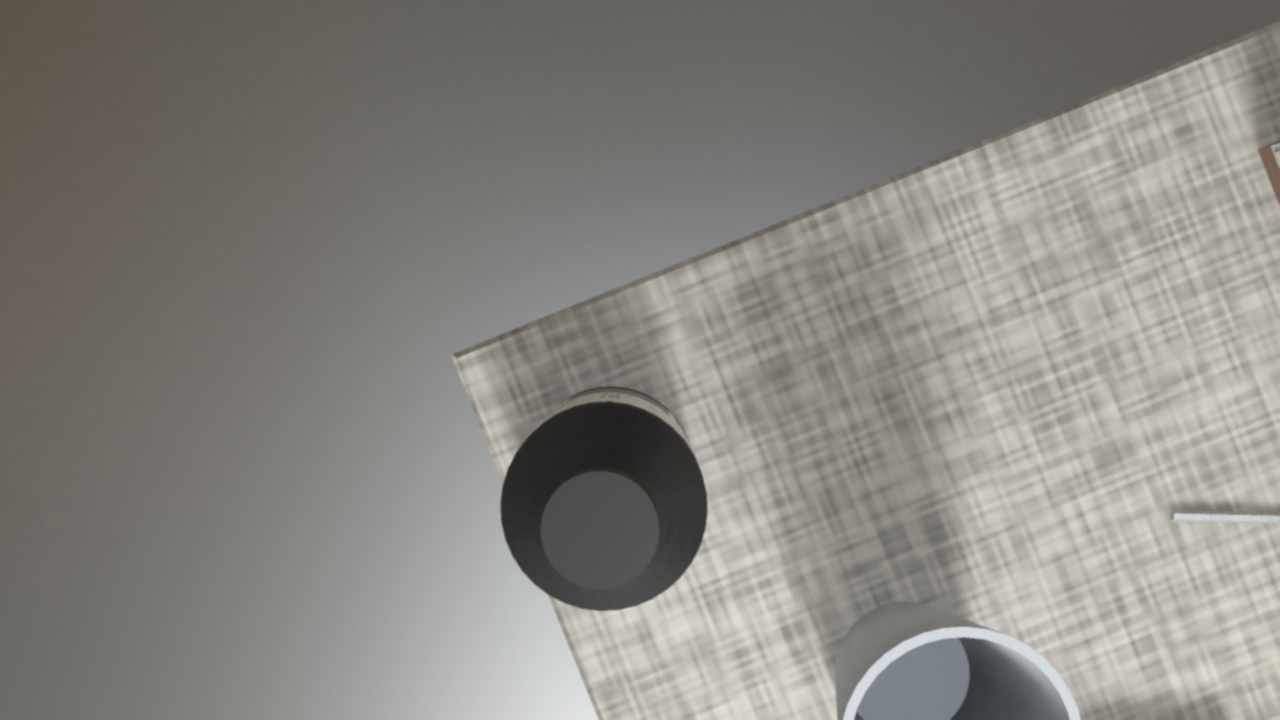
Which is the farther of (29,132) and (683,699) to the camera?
(29,132)

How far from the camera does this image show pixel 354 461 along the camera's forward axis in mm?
1338

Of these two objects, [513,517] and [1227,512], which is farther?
[1227,512]

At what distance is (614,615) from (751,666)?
0.167 feet

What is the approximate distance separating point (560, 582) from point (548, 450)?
0.036 metres

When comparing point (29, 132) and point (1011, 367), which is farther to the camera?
point (29, 132)

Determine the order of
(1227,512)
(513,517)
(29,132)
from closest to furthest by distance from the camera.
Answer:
1. (513,517)
2. (1227,512)
3. (29,132)

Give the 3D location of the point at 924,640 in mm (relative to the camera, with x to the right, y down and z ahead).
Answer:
(82, 81, 521)

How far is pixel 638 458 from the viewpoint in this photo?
488mm

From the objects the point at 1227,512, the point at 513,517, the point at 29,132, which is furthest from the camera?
the point at 29,132

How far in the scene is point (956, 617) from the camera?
1.854 feet

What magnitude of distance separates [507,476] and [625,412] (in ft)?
0.124

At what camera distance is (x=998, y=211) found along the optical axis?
2.063 ft

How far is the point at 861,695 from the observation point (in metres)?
0.522

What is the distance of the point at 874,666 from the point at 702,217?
834mm

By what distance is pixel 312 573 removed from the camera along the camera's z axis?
4.396ft

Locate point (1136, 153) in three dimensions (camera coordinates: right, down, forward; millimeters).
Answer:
(172, -72, 628)

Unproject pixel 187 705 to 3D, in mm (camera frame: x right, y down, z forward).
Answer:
(-335, 256, 1343)

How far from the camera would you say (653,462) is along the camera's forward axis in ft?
1.611

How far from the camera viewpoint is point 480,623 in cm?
134.1

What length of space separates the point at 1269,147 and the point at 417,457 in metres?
0.827

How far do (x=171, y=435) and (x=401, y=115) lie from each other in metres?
0.290

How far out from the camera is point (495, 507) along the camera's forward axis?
4.392 feet
